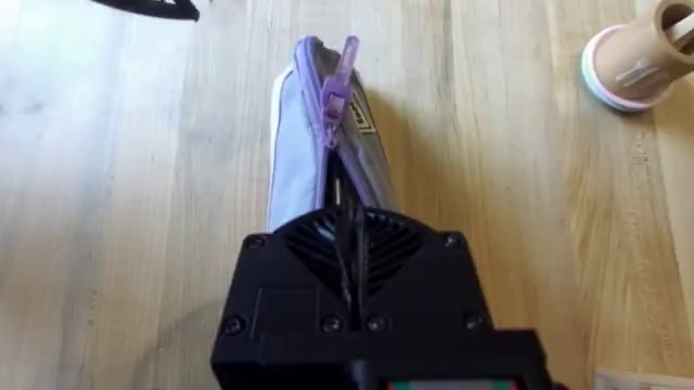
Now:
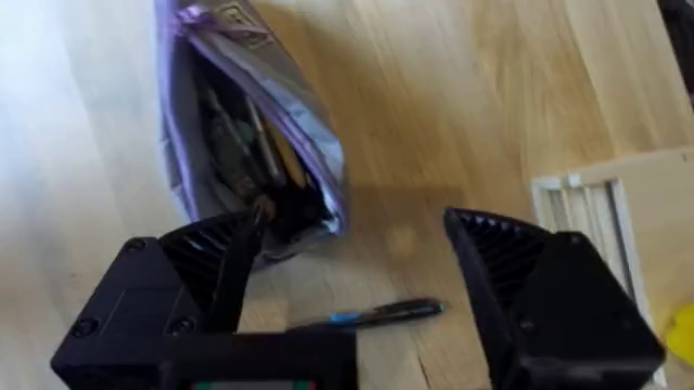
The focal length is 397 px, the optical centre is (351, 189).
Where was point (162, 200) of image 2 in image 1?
[210, 247]
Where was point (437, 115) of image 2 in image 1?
[510, 258]
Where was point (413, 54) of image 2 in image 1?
[503, 191]
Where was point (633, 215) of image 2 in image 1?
out of view
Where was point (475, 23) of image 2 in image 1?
[572, 181]
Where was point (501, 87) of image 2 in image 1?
[584, 252]
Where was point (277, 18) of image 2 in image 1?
[383, 116]
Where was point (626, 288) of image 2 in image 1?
out of view
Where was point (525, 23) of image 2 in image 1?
[622, 197]
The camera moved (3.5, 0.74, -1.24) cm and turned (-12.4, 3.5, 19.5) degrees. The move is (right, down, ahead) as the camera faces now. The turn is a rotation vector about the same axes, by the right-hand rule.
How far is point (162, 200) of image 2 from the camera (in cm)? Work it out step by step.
Same point in image 1: (210, 247)
Lens distortion: small
With the camera's turn undone = (210, 247) rotated by (12.4, -3.5, -19.5) degrees = (199, 210)
Shift in x = 199 - 162 = 37 px
Pixels from centre = 199 - 351 = -152 px
Depth = (focal length * move right - pixels from centre * move ahead) / shift = (397 * 3.5 - (-152) * (-1.24)) / 37 = (1389.5 - 188.48) / 37 = 1201.02 / 37 = 32.5 cm
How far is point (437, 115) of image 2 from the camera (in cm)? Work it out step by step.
Same point in image 1: (510, 258)
Lens distortion: small
With the camera's turn undone = (510, 258) rotated by (12.4, -3.5, -19.5) degrees = (482, 121)
Shift in x = 482 - 437 = 45 px
Pixels from centre = 482 - 351 = 131 px
Depth = (focal length * move right - pixels from centre * move ahead) / shift = (397 * 3.5 - 131 * (-1.24)) / 45 = (1389.5 - (-162.44)) / 45 = 1551.94 / 45 = 34.5 cm
